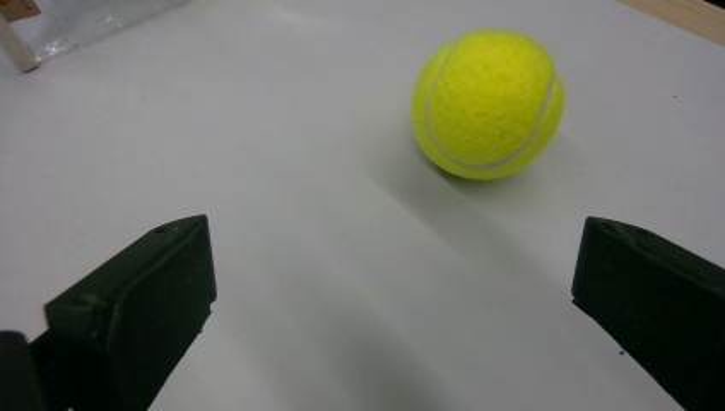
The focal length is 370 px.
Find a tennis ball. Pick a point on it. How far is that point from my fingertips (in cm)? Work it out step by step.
Where the fingertips would meet: pixel (391, 226), depth ≈ 11.2 cm
Tennis ball: pixel (486, 107), depth ≈ 14.3 cm
Ahead = object depth - fingertip depth = 14.3 - 11.2 = 3.1 cm
Right of the fingertips ≈ 3.9 cm
Down from the fingertips ≈ -4.4 cm
Distance = sqrt(ahead^2 + right^2 + down^2) = sqrt(3.1^2 + 3.9^2 + (-4.4)^2) = 6.6 cm
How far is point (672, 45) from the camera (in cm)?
24.9
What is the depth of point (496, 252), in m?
0.17
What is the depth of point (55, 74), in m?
0.23
